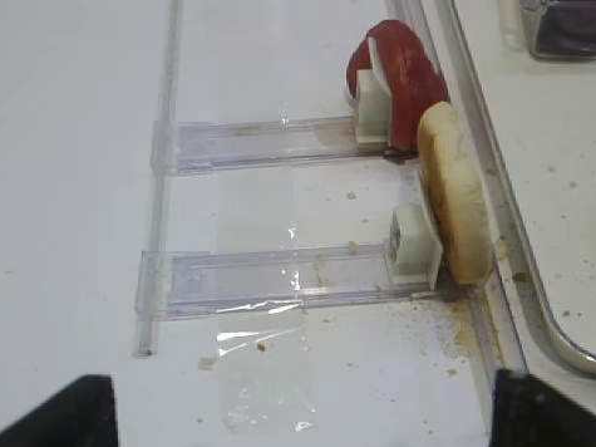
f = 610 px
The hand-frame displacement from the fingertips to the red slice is 6.5cm right, 4.2cm up and 24.2cm forward.
